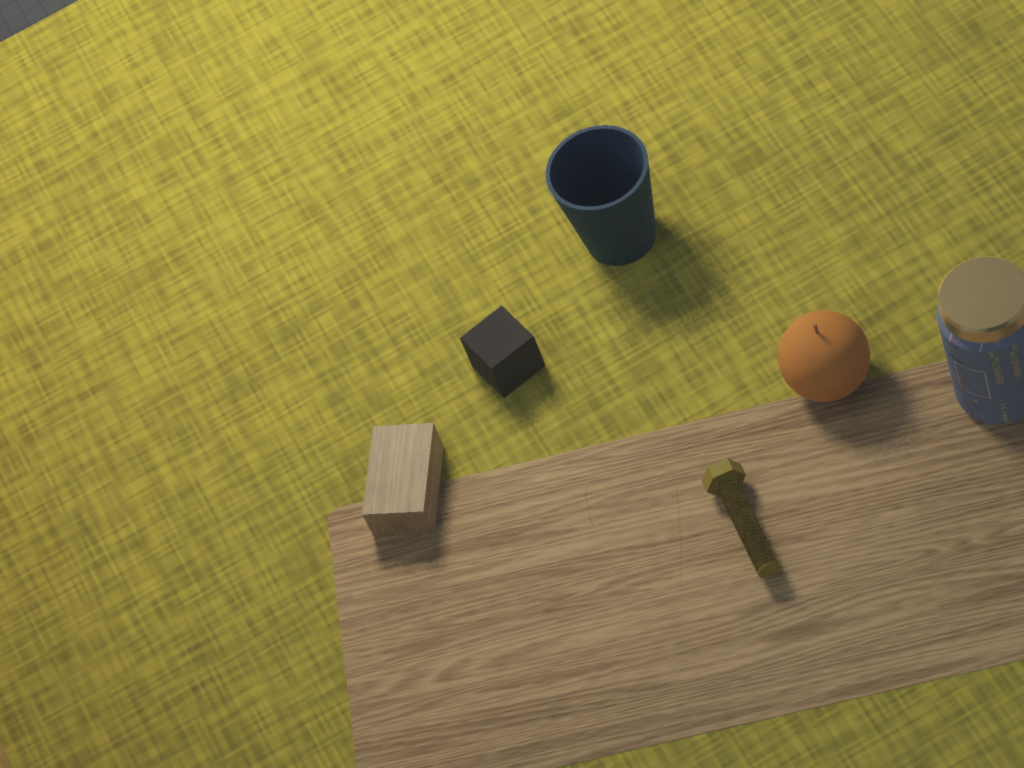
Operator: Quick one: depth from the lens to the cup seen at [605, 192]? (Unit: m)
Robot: 2.57 metres
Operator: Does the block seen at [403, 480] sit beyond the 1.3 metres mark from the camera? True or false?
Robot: true
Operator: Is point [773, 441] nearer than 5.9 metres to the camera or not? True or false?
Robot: true
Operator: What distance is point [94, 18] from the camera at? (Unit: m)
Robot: 2.81 metres
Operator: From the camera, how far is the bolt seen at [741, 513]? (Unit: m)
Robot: 2.40 metres
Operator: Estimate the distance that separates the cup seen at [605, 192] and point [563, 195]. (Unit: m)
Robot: 0.05 metres
